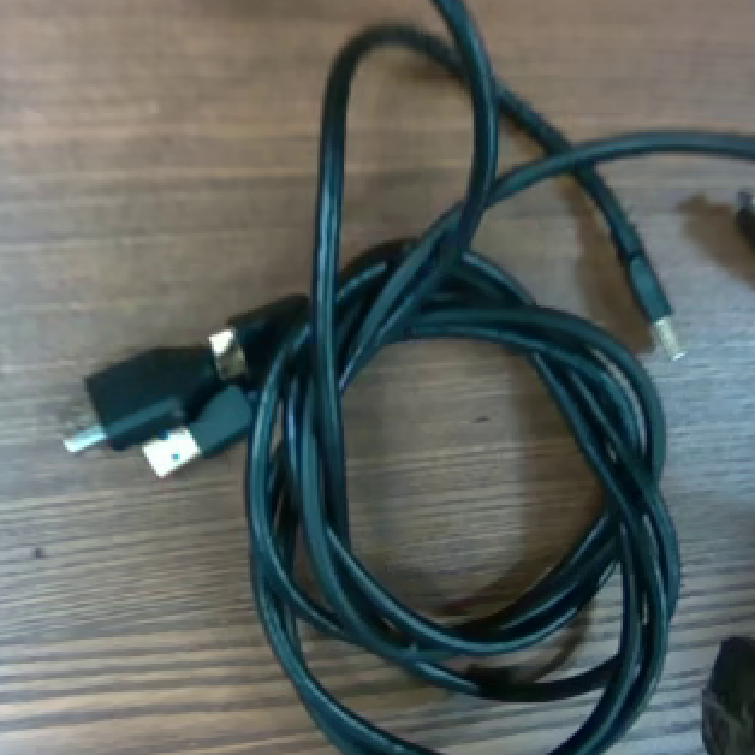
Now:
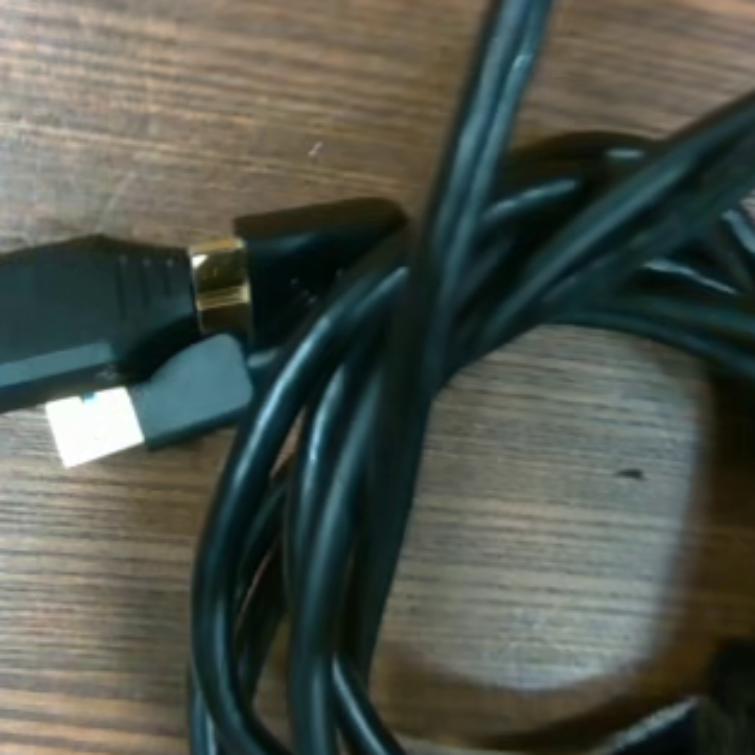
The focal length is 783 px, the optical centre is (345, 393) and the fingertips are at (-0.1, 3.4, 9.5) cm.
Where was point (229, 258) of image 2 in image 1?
[228, 339]
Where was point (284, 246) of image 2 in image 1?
[254, 327]
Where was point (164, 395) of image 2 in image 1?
[207, 424]
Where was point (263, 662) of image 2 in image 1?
[293, 551]
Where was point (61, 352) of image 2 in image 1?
[153, 406]
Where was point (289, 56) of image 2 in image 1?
[232, 238]
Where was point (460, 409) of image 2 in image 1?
[373, 404]
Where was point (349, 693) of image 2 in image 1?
[342, 548]
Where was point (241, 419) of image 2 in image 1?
[248, 431]
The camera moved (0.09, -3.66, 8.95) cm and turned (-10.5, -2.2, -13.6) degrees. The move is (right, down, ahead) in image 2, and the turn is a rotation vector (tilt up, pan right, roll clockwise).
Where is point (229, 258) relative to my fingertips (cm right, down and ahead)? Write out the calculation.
In image 1: (228, 339)
Lens distortion: small
Without the rotation = (228, 339) rotated by (10.5, 2.2, 13.6) degrees = (289, 170)
Disparity in y = 170 - 258 = -88 px
Pixels from centre = 170 - 393 = -223 px
Depth = (focal length × move down - pixels from centre × move ahead) / disparity = (783 × (-3.66) - (-223) × 8.95) / (-88) = (-2865.78 - (-1995.85)) / (-88) = -869.93 / (-88) = 9.9 cm
Right of the camera = (x - centre x) × depth / focal length = (229 - 345) × 9.9 / 783 = -1.5 cm
Down from the camera = (y - centre y) × depth / focal length = (258 - 393) × 9.9 / 783 = -1.7 cm
Offset = (right, down, depth) - fingertips = (-1.5, -1.7, 9.9) - (-0.1, 3.4, 9.5) = (-1.4, -5.1, 0.4) cm
Between the fingers? no
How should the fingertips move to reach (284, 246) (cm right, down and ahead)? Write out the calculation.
In image 1: (254, 327)
Lens distortion: small
Without the rotation = (254, 327) rotated by (10.5, 2.2, 13.6) degrees = (317, 163)
Disparity in y = 163 - 246 = -83 px
Pixels from centre = 163 - 393 = -230 px
Depth = (focal length × move down - pixels from centre × move ahead) / disparity = (783 × (-3.66) - (-230) × 8.95) / (-83) = (-2865.78 - (-2058.5)) / (-83) = -807.28 / (-83) = 9.7 cm
Right of the camera = (x - centre x) × depth / focal length = (284 - 345) × 9.7 / 783 = -0.8 cm
Down from the camera = (y - centre y) × depth / focal length = (246 - 393) × 9.7 / 783 = -1.8 cm
Offset = (right, down, depth) - fingertips = (-0.8, -1.8, 9.7) - (-0.1, 3.4, 9.5) = (-0.7, -5.2, 0.2) cm
Between the fingers? no
